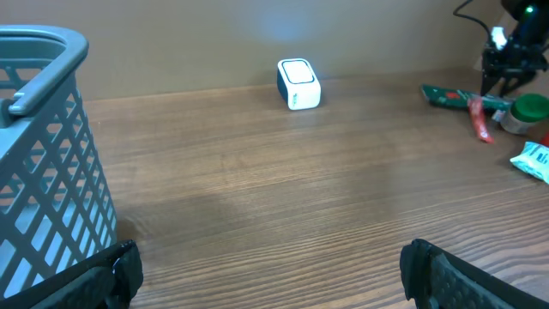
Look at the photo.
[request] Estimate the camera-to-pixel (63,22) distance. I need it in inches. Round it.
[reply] 23 in
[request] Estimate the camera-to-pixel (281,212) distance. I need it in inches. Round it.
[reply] 18 in
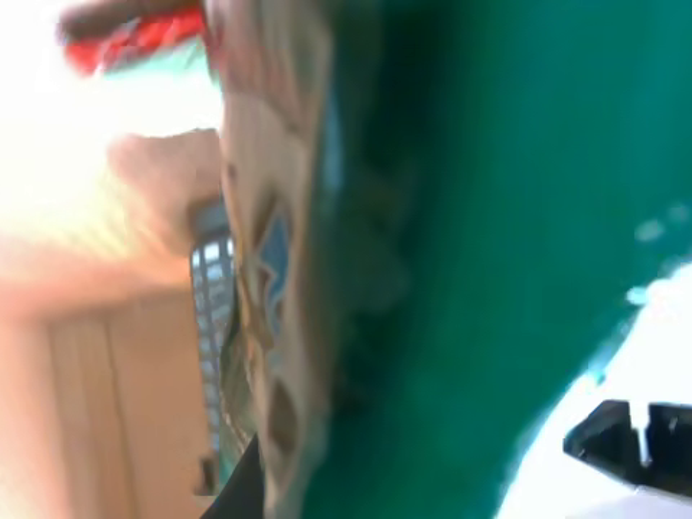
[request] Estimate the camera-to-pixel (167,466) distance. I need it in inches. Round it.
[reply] 33 in
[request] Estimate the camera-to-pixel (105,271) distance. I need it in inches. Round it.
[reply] 24 in
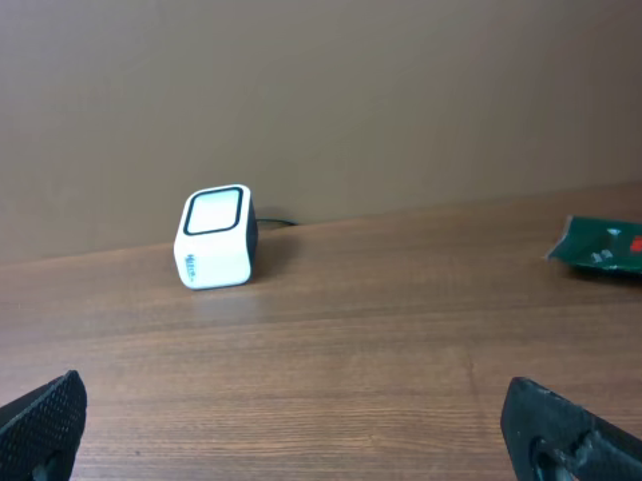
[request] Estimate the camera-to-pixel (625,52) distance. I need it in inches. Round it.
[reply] 20 in
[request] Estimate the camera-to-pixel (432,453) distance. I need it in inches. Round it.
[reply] 11 in
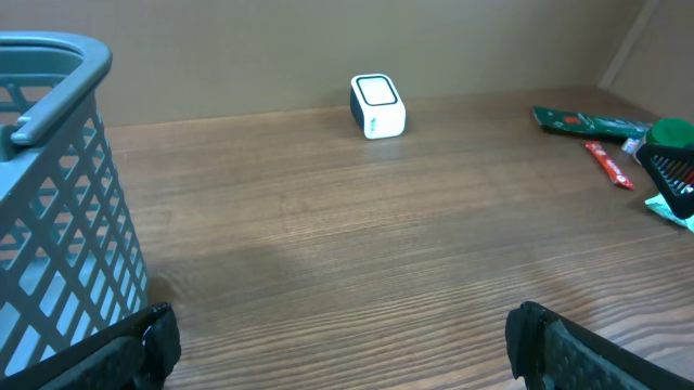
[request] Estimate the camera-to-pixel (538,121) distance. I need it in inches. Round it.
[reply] 31 in
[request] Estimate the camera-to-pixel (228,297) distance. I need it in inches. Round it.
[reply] 17 in
